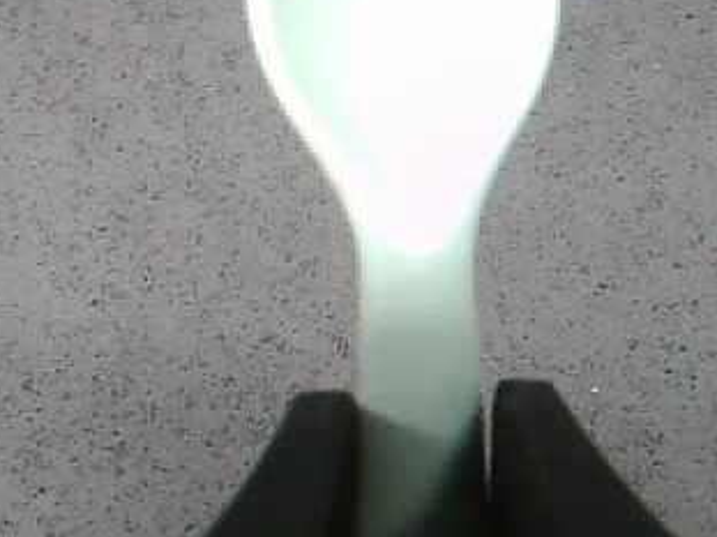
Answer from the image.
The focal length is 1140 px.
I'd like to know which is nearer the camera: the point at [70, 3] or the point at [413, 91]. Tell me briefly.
Closer: the point at [413, 91]
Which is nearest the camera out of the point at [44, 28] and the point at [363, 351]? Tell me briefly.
The point at [363, 351] is the nearer one.
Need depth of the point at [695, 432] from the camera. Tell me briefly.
Close to 16.7 inches.
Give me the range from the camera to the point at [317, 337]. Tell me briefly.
Its depth is about 17.2 inches.
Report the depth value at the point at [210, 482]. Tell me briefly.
That's 16.4 inches.
